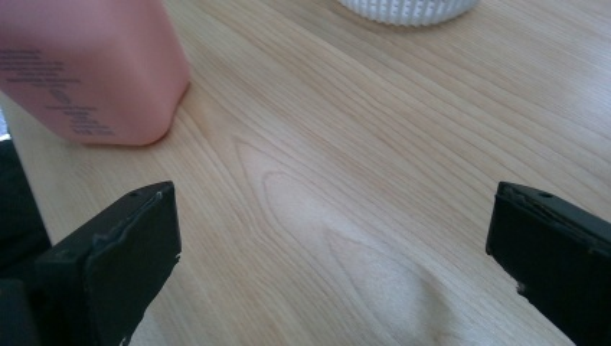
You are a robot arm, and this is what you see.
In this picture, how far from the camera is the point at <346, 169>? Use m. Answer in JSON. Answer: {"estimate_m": 0.16}
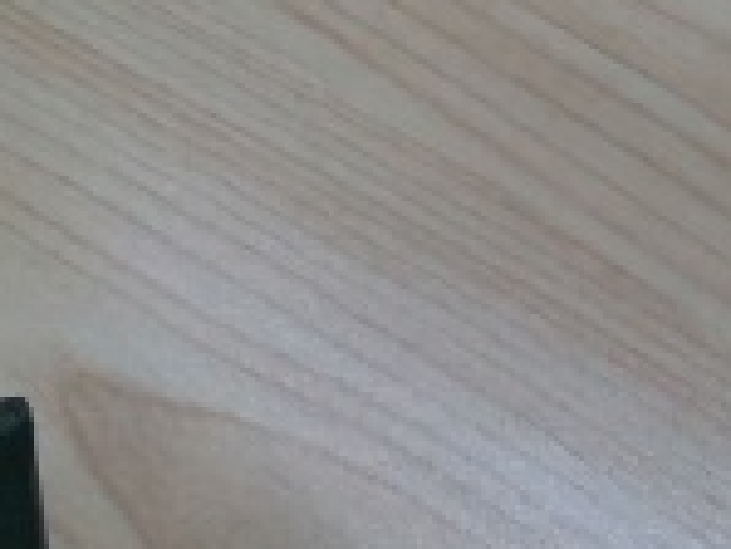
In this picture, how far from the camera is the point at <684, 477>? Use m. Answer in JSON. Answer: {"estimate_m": 0.11}
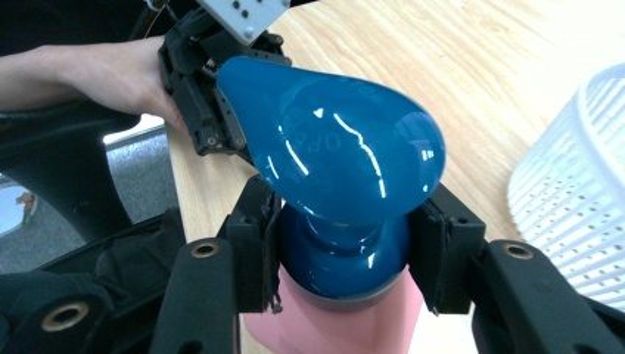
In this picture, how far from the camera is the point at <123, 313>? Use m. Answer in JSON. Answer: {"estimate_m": 0.06}
